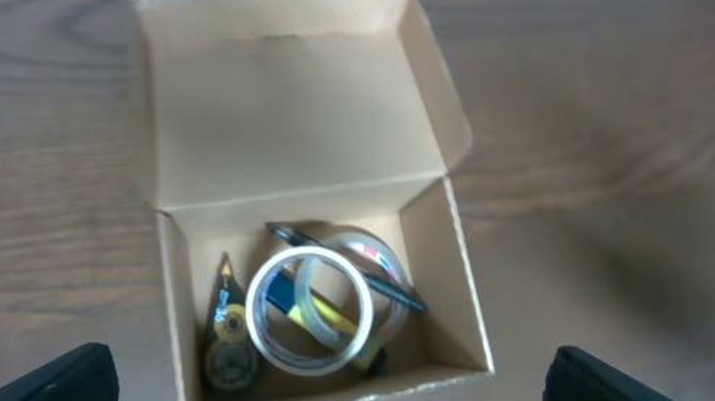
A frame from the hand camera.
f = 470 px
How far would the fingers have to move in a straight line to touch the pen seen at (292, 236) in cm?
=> 26.4 cm.
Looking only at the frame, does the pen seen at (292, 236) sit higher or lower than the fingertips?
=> Higher.
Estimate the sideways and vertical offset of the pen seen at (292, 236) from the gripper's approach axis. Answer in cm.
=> Left 2.6 cm and down 10.6 cm.
